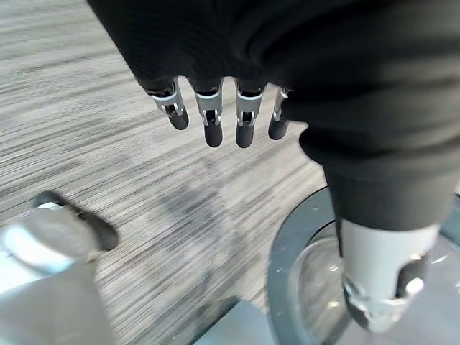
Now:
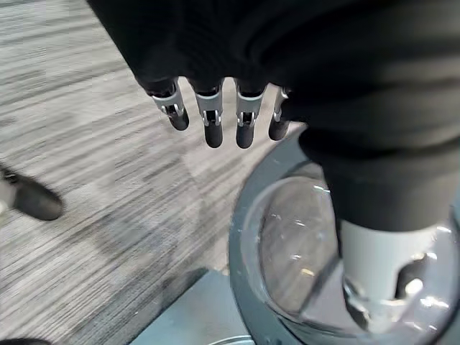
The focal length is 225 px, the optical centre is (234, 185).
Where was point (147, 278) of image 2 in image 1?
[185, 304]
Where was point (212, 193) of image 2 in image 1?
[244, 224]
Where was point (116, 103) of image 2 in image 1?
[166, 145]
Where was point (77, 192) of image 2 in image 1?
[130, 224]
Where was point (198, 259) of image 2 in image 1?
[229, 287]
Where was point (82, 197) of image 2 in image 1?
[134, 229]
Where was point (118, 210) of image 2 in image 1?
[163, 240]
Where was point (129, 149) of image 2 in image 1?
[175, 185]
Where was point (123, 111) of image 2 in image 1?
[172, 151]
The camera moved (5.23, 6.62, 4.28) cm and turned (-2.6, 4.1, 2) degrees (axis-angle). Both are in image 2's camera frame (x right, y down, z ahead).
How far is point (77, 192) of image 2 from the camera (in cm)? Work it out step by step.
In image 1: (130, 224)
Lens distortion: small
Corrected for the turn = (130, 224) rotated by (2.6, -4.1, -2) degrees = (112, 219)
Parallax in x = 112 - 77 = 35 px
Pixels from centre = 112 - 234 = -122 px
Depth = (focal length × move right - pixels from centre × move ahead) / parallax = (225 × 5.23 - (-122) × 4.28) / 35 = (1176.75 - (-522.16)) / 35 = 1698.91 / 35 = 48.5 cm
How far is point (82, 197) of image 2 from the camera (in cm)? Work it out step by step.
In image 1: (134, 229)
Lens distortion: small
Corrected for the turn = (134, 229) rotated by (2.6, -4.1, -2) degrees = (116, 224)
Parallax in x = 116 - 82 = 34 px
Pixels from centre = 116 - 234 = -118 px
Depth = (focal length × move right - pixels from centre × move ahead) / parallax = (225 × 5.23 - (-118) × 4.28) / 34 = (1176.75 - (-505.04)) / 34 = 1681.79 / 34 = 49.5 cm
